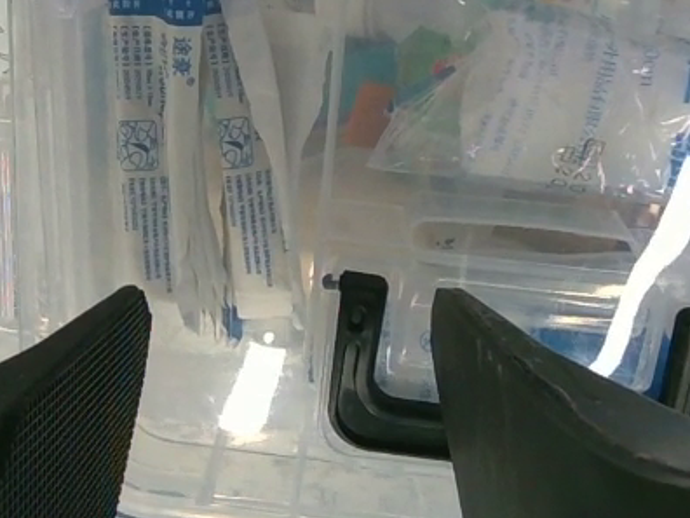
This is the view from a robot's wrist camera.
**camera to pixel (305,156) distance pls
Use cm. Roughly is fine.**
16cm

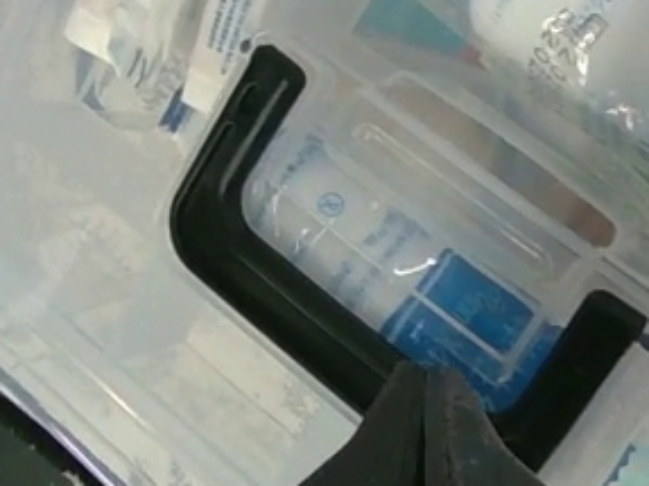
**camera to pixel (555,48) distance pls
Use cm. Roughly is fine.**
14cm

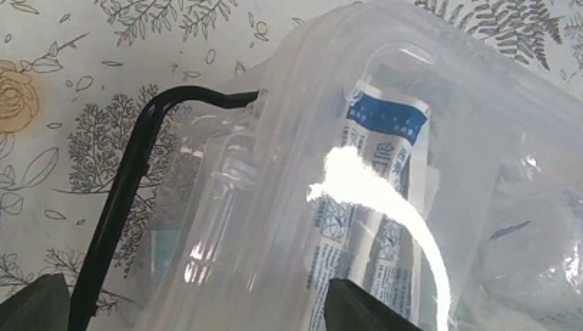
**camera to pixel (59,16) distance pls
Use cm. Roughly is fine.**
25cm

